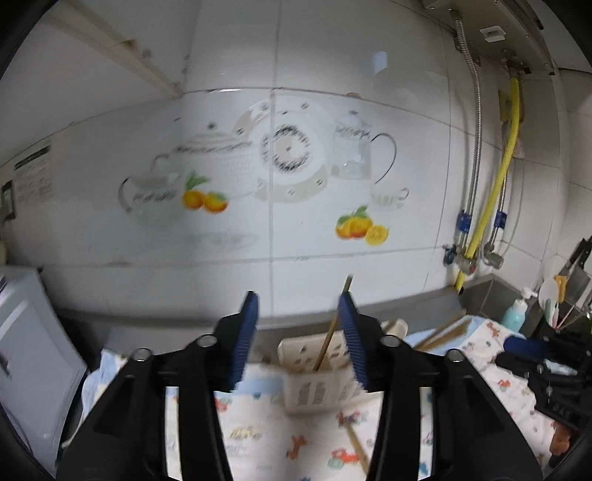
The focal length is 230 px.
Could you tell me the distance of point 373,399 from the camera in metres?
0.314

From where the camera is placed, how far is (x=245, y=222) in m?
0.319

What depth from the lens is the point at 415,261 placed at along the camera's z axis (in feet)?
1.363

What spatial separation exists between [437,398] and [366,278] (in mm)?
355

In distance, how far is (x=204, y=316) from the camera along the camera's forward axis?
14.15 inches

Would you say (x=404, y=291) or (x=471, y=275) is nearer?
(x=404, y=291)

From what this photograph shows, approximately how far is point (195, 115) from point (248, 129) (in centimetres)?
7.8

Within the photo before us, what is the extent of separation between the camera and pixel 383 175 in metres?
0.336

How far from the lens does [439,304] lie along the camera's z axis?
0.449 metres

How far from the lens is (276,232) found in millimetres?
334

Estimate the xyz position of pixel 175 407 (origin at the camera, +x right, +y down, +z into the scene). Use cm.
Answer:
(-21.4, 29.1, 27.0)

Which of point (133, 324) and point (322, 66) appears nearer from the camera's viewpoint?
point (322, 66)

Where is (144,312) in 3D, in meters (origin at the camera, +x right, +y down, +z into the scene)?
(-0.283, 0.133, 0.333)

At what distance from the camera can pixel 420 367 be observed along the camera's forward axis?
6.3 centimetres

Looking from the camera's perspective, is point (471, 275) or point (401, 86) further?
point (471, 275)

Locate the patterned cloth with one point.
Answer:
(259, 437)

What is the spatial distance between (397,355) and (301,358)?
27.5cm

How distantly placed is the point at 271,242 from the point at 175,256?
0.151 m

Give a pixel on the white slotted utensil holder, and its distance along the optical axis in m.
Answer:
[315, 389], 0.258 m
